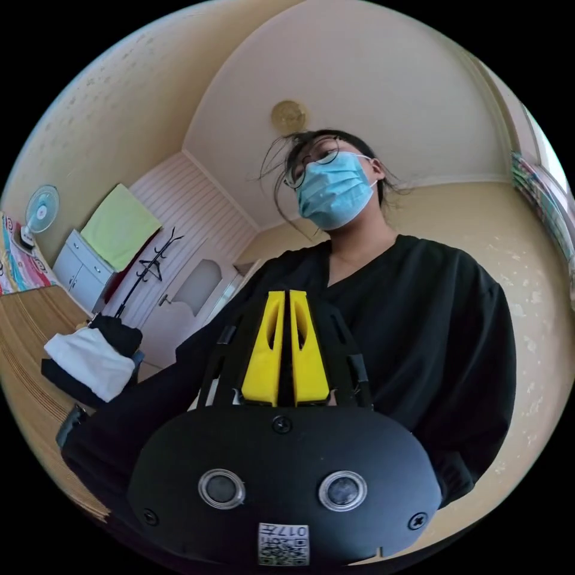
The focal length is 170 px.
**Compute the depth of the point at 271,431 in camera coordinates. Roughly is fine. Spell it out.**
Four centimetres

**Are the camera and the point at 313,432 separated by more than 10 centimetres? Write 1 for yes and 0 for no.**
0

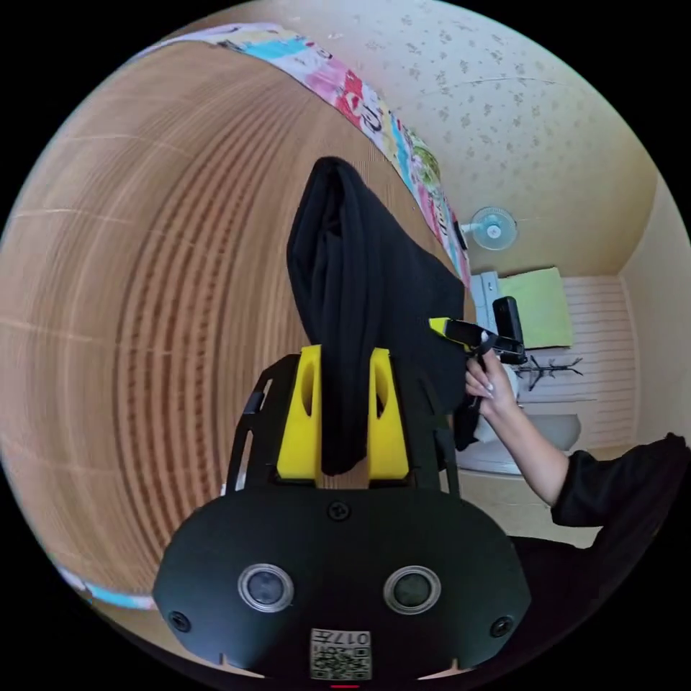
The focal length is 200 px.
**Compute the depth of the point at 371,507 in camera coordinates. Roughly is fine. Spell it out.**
Five centimetres

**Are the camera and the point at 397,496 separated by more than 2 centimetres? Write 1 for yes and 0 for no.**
1

